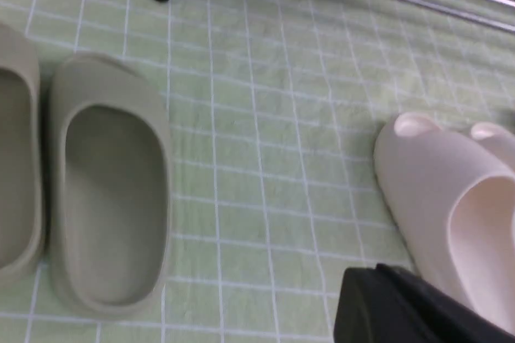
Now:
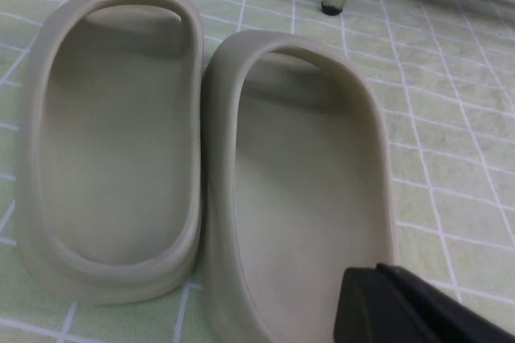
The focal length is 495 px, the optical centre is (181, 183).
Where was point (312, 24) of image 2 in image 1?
[143, 15]
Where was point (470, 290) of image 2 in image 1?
[225, 241]
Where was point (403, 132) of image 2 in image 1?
[203, 120]
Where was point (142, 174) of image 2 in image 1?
[1, 193]
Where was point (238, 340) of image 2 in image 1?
[69, 301]
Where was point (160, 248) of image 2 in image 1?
[16, 250]
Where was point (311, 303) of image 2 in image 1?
[116, 271]
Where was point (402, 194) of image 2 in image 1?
[194, 174]
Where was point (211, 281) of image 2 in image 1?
[52, 266]
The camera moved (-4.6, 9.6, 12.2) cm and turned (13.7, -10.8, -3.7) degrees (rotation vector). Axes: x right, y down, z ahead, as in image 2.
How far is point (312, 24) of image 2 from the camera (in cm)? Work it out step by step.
Same point in image 1: (143, 15)
Lens distortion: small
Without the rotation = (143, 15) rotated by (-13.7, 10.8, 3.7) degrees = (243, 140)
Parallax in y = 140 - 24 = 116 px
Pixels from centre = 140 - 183 = -43 px
Depth = (focal length * move down - pixels from centre * move ahead) / parallax = (495 * 9.6 - (-43) * 12.2) / 116 = (4752 - (-524.6)) / 116 = 5276.6 / 116 = 45.5 cm
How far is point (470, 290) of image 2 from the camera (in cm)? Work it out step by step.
Same point in image 1: (225, 241)
Lens distortion: small
Without the rotation = (225, 241) rotated by (-13.7, 10.8, 3.7) degrees = (320, 378)
Parallax in x = 320 - 470 = -150 px
Pixels from centre = 320 - 181 = 139 px
Depth = (focal length * move right - pixels from centre * move ahead) / parallax = (495 * (-4.6) - 139 * 12.2) / (-150) = (-2277 - 1695.8) / (-150) = -3972.8 / (-150) = 26.5 cm
